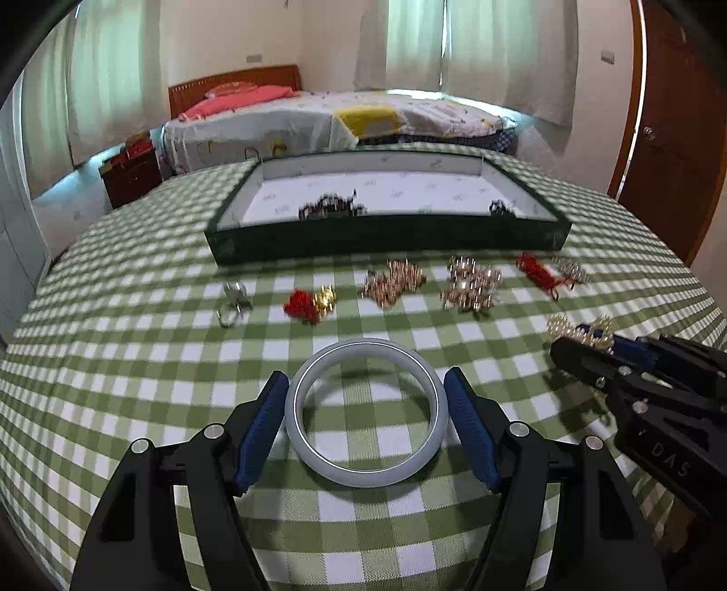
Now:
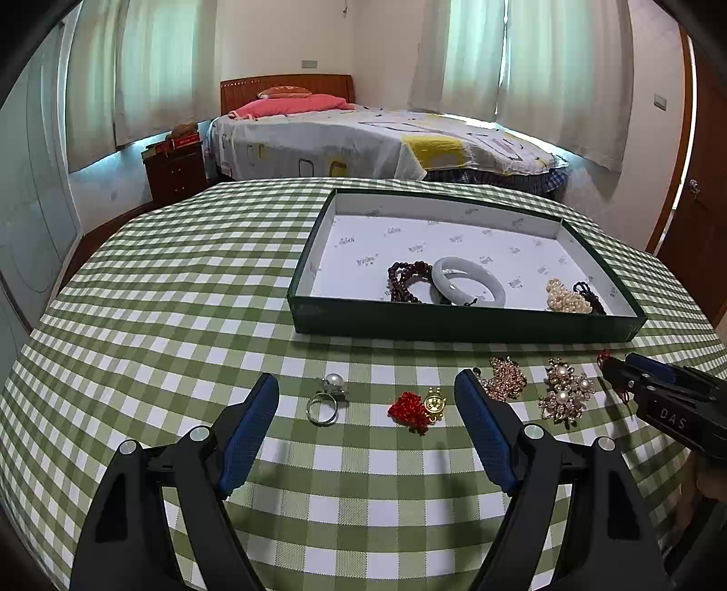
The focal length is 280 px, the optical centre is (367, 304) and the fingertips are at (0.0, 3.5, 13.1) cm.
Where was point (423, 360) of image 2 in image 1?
[321, 269]
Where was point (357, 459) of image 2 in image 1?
[254, 349]
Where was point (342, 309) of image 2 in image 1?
[250, 235]
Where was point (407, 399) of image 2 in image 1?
[299, 296]
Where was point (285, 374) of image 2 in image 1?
[206, 297]
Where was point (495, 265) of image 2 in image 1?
[406, 196]
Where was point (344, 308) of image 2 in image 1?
[247, 233]
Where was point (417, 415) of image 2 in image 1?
[307, 308]
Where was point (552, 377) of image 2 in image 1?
[453, 271]
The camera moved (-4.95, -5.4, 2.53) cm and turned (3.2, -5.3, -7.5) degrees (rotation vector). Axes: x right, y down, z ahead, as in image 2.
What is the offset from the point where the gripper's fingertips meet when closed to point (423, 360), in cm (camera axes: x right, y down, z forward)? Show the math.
Match in image 1: (321, 269)
Lens distortion: small
Without the rotation = (321, 269) rotated by (-3.2, 5.3, 7.5) degrees = (351, 281)
Disparity in y = 281 - 360 = -79 px
Pixels from centre = 281 - 304 = -23 px
Depth = (focal length * move down - pixels from centre * move ahead) / disparity = (280 * (-5.4) - (-23) * 2.53) / (-79) = (-1512 - (-58.19)) / (-79) = -1453.81 / (-79) = 18.4 cm
Right of the camera: about 3.8 cm
Down from the camera: about 3.8 cm
From the fingertips = (right, down, depth) - fingertips = (3.8, 3.8, 18.4) - (0.0, 3.5, 13.1) = (3.8, 0.3, 5.3) cm
Between the fingers? no
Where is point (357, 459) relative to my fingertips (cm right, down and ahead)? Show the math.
Match in image 1: (254, 349)
Lens distortion: too large to triangulate
Estimated depth: about 13.0 cm
Right of the camera: about -0.5 cm
Down from the camera: about 8.1 cm
From the fingertips = (right, down, depth) - fingertips = (-0.5, 8.1, 13.0) - (0.0, 3.5, 13.1) = (-0.5, 4.6, -0.1) cm
Between the fingers? no
